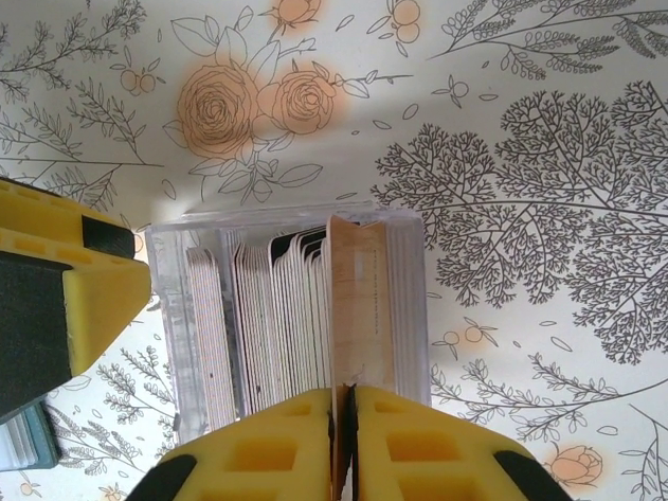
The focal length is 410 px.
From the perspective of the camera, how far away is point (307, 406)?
81 mm

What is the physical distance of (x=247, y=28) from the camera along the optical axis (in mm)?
175

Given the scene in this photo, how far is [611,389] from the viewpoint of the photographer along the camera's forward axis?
159 mm

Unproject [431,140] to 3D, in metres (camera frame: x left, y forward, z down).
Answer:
(-0.039, 0.163, -0.044)

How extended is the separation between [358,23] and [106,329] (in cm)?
14.6

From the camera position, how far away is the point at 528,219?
6.21 inches

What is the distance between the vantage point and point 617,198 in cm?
14.9

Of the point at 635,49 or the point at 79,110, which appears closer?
the point at 635,49

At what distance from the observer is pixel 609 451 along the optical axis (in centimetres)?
16.2

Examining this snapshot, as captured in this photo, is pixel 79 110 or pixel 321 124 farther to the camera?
pixel 79 110

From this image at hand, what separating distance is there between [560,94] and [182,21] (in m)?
0.161

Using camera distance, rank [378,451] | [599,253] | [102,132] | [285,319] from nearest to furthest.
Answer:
[378,451], [285,319], [599,253], [102,132]

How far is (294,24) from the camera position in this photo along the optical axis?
0.558 feet

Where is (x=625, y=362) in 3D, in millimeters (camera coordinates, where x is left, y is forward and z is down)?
(-112, 156, 43)

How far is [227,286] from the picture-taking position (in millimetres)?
139

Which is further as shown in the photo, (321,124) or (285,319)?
(321,124)

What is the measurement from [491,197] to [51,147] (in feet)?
0.705

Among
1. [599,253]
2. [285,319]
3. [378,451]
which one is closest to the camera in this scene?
[378,451]

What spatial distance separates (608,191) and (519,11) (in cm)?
7.4

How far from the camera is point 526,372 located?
0.166 m

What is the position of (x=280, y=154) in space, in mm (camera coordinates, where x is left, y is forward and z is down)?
(23, 180, -42)

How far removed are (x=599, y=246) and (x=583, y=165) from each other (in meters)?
0.031
